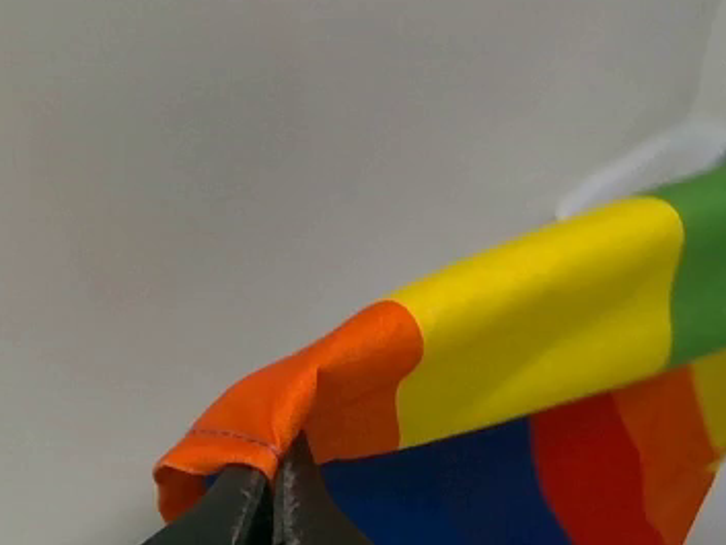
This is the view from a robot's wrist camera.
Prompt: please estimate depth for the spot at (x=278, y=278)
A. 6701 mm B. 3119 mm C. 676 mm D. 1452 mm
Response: C.

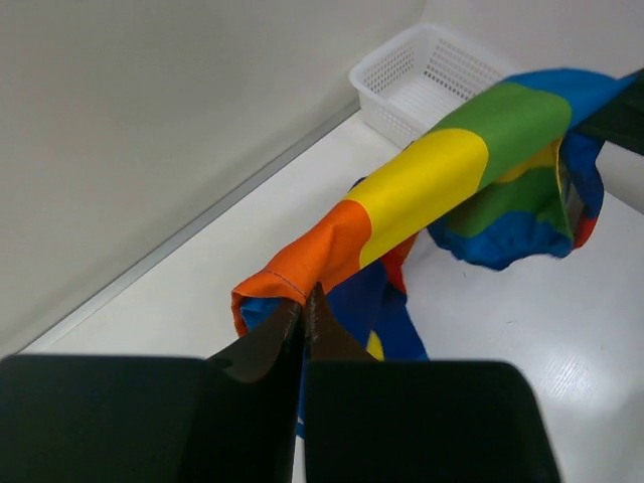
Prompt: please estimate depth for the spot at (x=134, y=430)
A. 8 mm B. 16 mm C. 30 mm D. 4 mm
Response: C.

